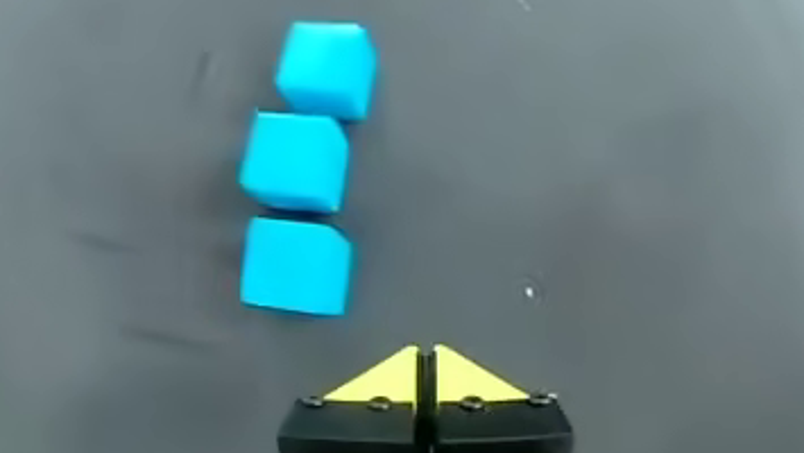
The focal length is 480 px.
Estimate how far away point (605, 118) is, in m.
0.200
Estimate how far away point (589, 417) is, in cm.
16.1
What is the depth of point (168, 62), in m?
0.217
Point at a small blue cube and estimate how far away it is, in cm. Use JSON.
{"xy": [295, 261], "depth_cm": 15.6}
